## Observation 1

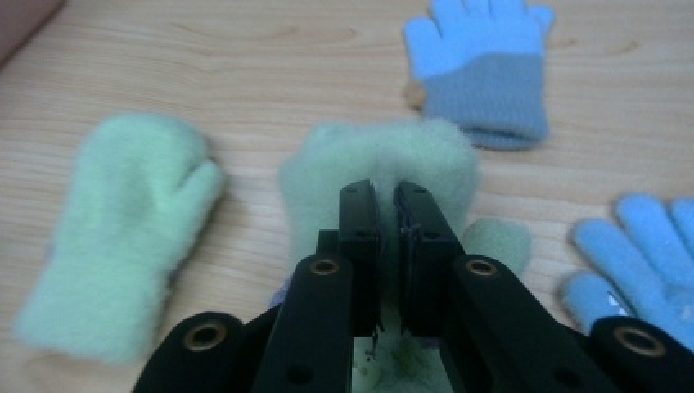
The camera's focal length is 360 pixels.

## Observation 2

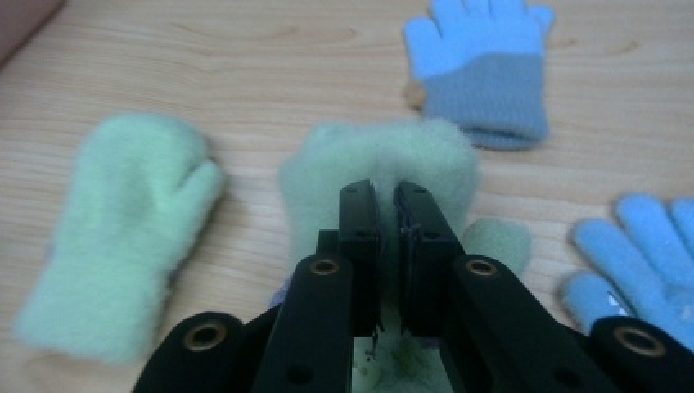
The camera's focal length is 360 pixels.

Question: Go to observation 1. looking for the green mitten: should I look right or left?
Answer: Left.

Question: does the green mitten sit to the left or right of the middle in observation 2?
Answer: Left.

